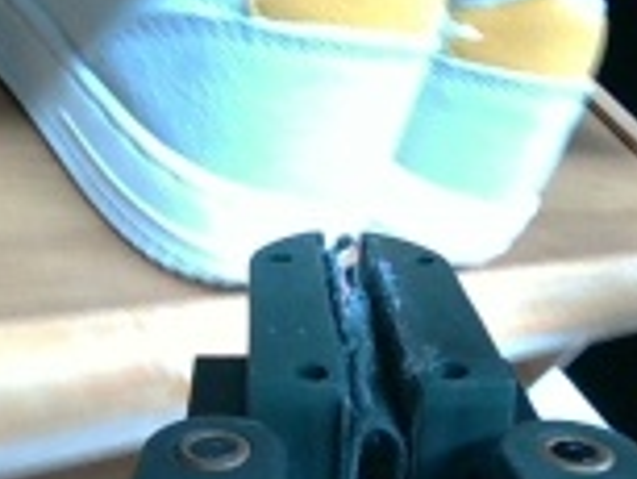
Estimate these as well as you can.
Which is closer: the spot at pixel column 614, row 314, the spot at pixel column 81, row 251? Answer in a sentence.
Between the spot at pixel column 614, row 314 and the spot at pixel column 81, row 251, the one closer to the camera is the spot at pixel column 81, row 251.
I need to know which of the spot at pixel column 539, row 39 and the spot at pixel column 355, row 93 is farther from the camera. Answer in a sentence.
For the spot at pixel column 539, row 39 versus the spot at pixel column 355, row 93, the deeper object is the spot at pixel column 539, row 39.
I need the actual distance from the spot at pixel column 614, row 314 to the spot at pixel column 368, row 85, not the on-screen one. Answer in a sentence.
The distance from the spot at pixel column 614, row 314 to the spot at pixel column 368, row 85 is 125 mm.
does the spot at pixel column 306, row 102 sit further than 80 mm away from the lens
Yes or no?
yes
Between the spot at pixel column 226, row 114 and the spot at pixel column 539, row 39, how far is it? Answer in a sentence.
The 3D distance between the spot at pixel column 539, row 39 and the spot at pixel column 226, row 114 comes to 68 mm.
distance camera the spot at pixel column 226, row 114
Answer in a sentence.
From where the picture was taken, the spot at pixel column 226, row 114 is about 156 mm away.
